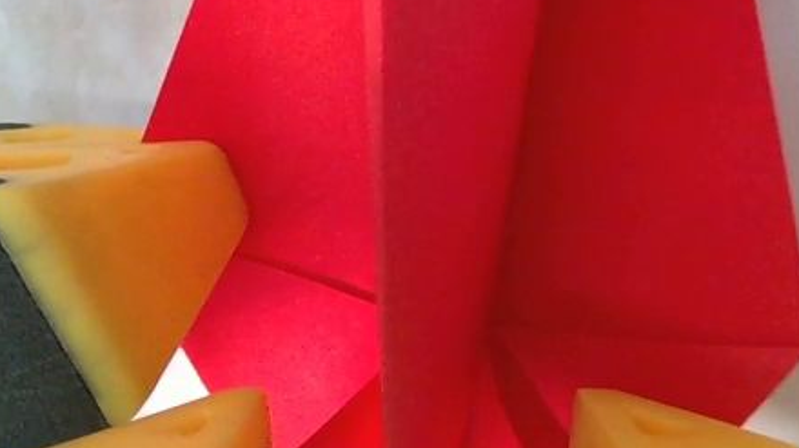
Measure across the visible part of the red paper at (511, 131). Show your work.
Actual size ~ 8.2 cm
Opposite edges: (239, 177), (768, 88)
Apparent size = sqrt((768 - 239)**2 + (177 - 88)**2) = 536 px
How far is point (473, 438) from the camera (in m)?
0.104
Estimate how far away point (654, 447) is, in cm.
7.3
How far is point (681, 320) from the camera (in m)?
0.098
